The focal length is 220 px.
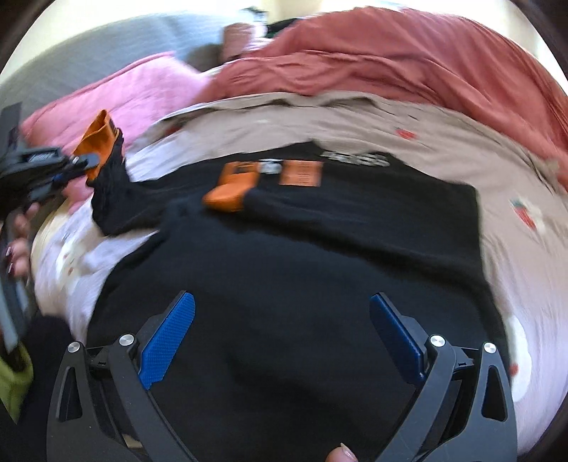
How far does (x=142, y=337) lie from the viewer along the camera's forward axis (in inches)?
2.62

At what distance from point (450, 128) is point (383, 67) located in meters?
0.241

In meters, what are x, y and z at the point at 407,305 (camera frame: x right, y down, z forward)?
(0.104, 0.059, 0.152)

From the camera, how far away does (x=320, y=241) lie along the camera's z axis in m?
0.208

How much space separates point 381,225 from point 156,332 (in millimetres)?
209

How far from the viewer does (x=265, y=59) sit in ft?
1.691

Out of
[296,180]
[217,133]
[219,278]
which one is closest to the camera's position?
[219,278]

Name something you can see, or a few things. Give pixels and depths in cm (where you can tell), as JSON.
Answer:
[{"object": "bed", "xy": [408, 121], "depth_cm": 39.7}, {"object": "grey pillow", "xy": [106, 52]}, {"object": "rumpled salmon duvet", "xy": [408, 52]}]

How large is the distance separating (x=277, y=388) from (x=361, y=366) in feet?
0.196

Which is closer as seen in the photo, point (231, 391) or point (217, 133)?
point (231, 391)

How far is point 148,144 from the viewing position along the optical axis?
0.469 metres

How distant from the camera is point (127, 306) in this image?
163 mm

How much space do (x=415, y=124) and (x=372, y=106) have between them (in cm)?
11.8

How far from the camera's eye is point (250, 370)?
0.425 ft

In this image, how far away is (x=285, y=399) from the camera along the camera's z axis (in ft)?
0.375

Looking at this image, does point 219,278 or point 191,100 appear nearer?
point 219,278

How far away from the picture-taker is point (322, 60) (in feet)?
1.522

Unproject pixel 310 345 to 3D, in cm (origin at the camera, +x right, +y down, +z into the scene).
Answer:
(2.0, 7.9, 13.9)
